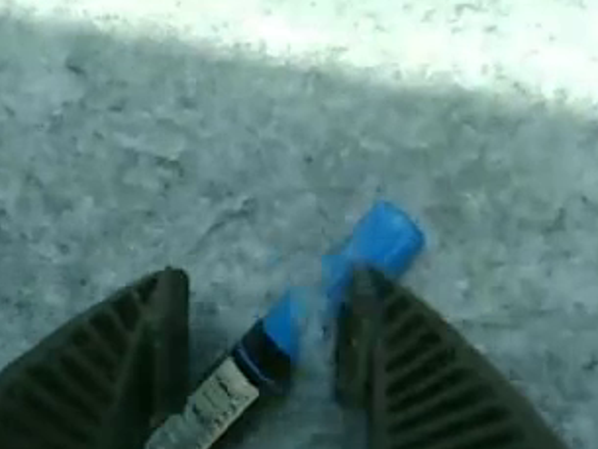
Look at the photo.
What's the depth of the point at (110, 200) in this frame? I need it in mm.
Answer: Roughly 139 mm.
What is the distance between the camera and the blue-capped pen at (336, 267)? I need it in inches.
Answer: Roughly 5.4 in.
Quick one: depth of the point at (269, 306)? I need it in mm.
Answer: Roughly 139 mm.
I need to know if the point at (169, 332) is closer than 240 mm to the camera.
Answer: Yep.
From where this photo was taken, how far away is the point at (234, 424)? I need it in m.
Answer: Roughly 0.140 m.
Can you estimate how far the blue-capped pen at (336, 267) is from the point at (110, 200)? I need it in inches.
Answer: Roughly 1.5 in.
